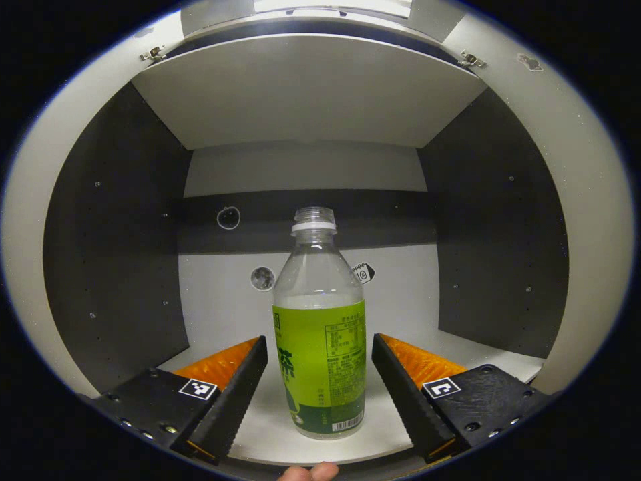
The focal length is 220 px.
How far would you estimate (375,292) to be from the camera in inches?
13.29

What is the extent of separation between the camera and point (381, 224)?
0.350 metres

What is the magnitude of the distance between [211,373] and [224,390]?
0.019 m

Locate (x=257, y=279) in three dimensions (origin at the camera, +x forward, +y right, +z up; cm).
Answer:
(31.9, -9.7, -6.8)

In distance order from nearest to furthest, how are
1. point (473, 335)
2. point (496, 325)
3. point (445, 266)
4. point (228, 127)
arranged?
point (496, 325)
point (473, 335)
point (228, 127)
point (445, 266)

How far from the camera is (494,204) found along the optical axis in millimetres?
213

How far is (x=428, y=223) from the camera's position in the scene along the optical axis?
0.361m

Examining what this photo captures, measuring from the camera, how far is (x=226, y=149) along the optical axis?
0.335 meters

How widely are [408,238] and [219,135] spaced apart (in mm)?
389

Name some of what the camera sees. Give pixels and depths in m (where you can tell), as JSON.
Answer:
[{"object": "clear bottle", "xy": [320, 334]}, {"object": "cabinet shelf", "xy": [468, 351], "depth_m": 0.227}]

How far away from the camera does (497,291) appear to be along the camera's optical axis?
0.209m

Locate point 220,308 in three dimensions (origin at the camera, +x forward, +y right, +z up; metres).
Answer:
(0.307, -0.163, -0.123)

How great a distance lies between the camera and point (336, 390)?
0.097 meters

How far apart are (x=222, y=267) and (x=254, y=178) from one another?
0.568ft

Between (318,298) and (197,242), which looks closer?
(318,298)

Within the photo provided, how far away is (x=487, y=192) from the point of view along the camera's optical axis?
0.733 ft

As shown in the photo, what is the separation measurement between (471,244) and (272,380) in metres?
0.364
